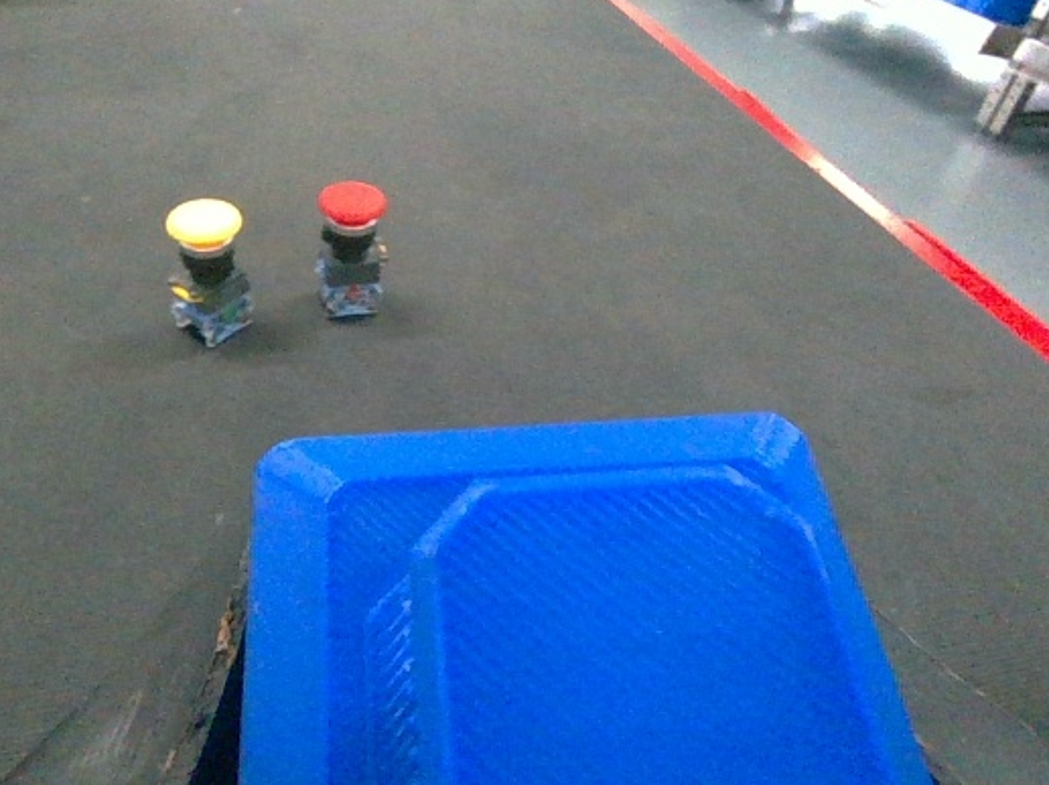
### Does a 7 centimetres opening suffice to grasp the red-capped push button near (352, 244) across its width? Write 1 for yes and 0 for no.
1

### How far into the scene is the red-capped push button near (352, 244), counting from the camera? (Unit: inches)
Estimated at 18.5 inches.

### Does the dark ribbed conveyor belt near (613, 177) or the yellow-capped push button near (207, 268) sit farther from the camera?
The dark ribbed conveyor belt, I'd say.

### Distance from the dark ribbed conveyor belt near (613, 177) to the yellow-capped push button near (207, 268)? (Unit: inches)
approx 15.2 inches

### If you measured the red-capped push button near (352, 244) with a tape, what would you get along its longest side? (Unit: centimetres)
Approximately 8.4 centimetres.

